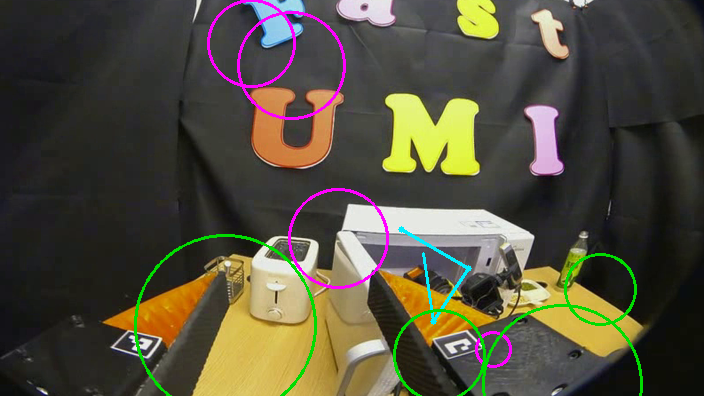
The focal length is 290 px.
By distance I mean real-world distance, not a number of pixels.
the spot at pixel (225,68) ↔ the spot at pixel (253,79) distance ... 12.7 centimetres
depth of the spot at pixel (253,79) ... 86.0 centimetres
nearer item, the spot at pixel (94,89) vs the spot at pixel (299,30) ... the spot at pixel (94,89)
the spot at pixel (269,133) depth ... 88.6 centimetres
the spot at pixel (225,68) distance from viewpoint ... 84.4 centimetres
